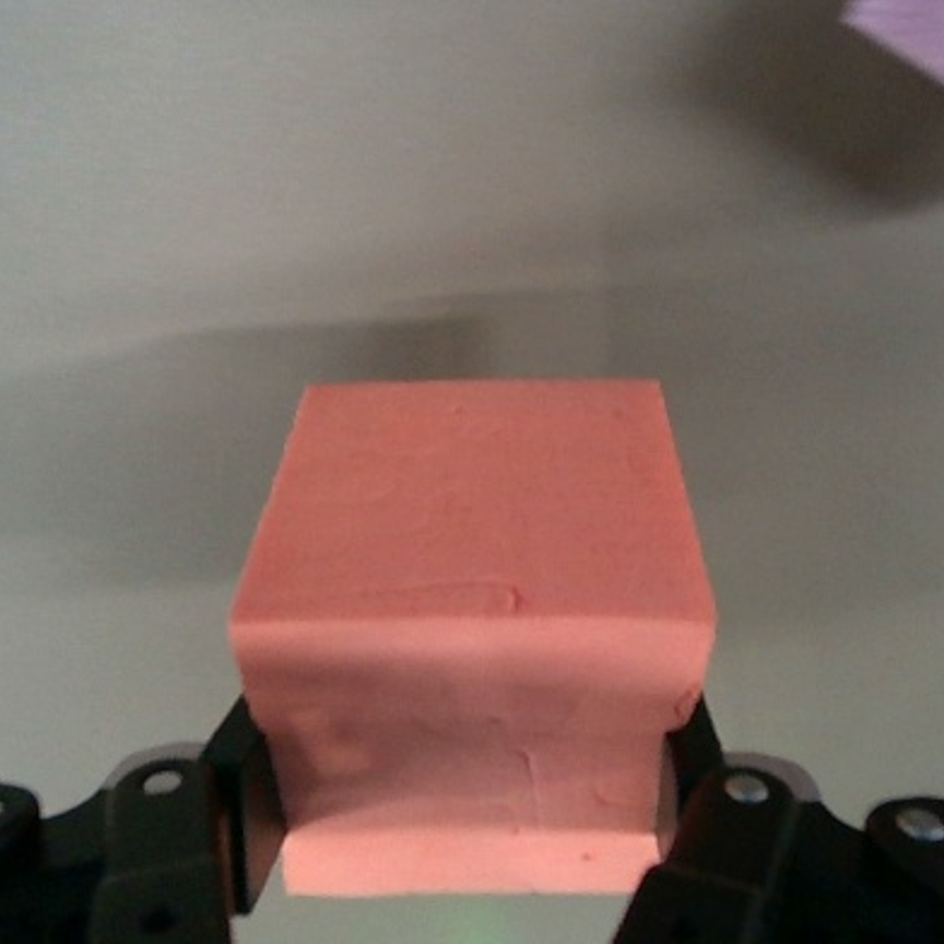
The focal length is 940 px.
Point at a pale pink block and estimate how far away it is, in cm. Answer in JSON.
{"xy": [473, 617], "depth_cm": 12.1}
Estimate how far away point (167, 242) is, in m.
0.189
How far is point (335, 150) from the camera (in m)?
0.184
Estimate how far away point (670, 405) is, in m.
0.228
